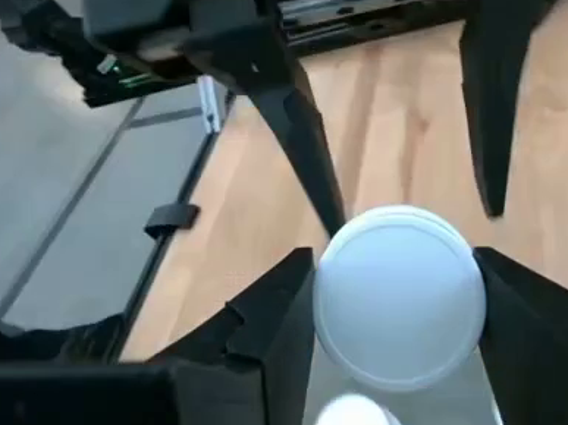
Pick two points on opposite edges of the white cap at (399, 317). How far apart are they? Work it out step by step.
Real span ≈ 3.6 cm
Edges: (399, 205), (399, 390)
Span in the image = 390 - 205 = 185 px
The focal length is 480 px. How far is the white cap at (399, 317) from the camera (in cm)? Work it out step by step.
Depth = focal length × real span / span in the image = 480 × 3.6 / 185 = 9.3 cm
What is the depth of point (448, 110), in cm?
42.7
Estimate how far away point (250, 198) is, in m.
0.449
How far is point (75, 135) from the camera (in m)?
2.662
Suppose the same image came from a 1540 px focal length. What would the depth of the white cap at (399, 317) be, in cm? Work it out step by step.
Depth = focal length × real span / span in the image = 1540 × 3.6 / 185 = 30.0 cm
